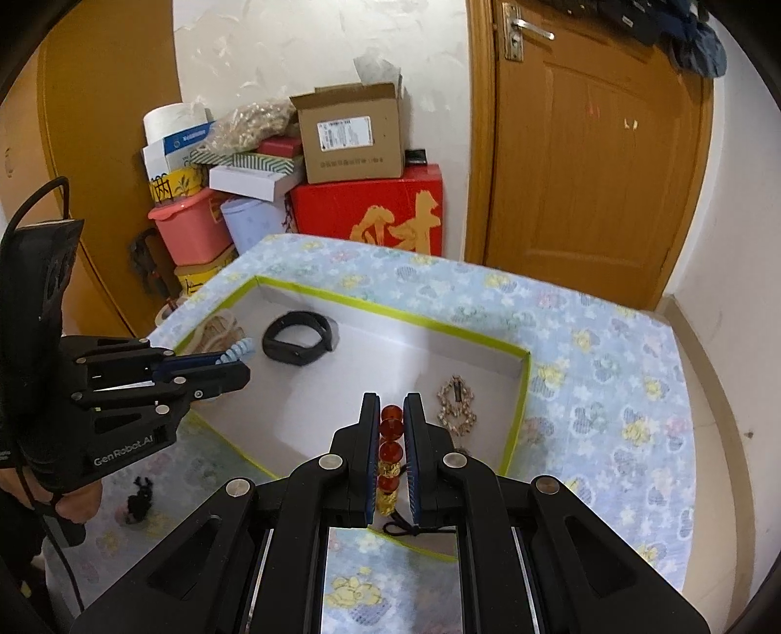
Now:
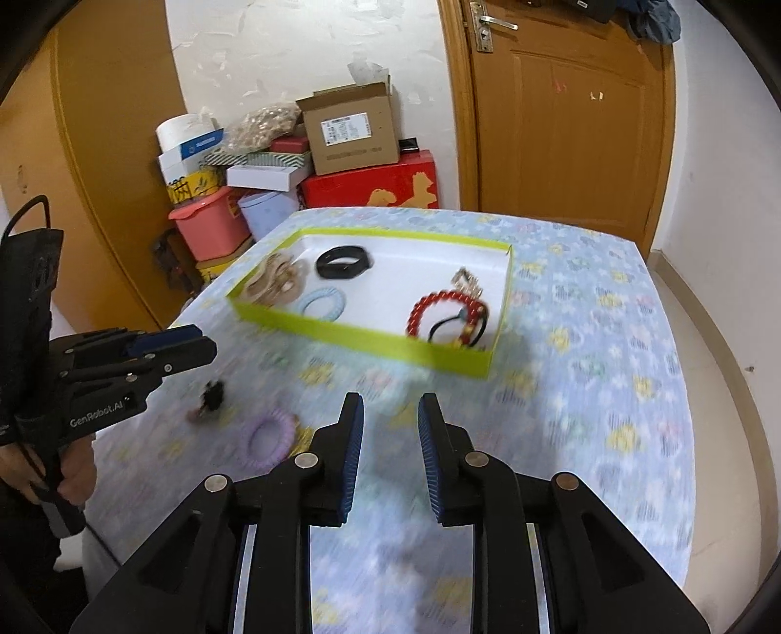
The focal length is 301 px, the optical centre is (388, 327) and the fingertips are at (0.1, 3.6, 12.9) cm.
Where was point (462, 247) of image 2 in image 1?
[461, 341]
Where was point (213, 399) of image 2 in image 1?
[138, 507]
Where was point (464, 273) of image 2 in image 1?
[456, 386]
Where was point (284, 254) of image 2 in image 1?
[226, 319]
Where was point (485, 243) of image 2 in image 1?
[492, 339]
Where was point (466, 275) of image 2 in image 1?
[459, 388]
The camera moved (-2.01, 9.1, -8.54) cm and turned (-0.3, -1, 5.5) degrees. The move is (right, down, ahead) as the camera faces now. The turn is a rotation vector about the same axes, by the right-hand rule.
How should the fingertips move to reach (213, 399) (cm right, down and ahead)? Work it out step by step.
Same point in image 1: (138, 507)
Lens distortion: too large to triangulate
Depth ≈ 22.5 cm
Right of the camera ≈ -15.3 cm
Down from the camera ≈ 6.2 cm
Offset = (right, down, depth) - fingertips = (-15.3, 6.2, 22.5) - (0.1, 3.6, 12.9) = (-15.4, 2.6, 9.6) cm
Between the fingers? no
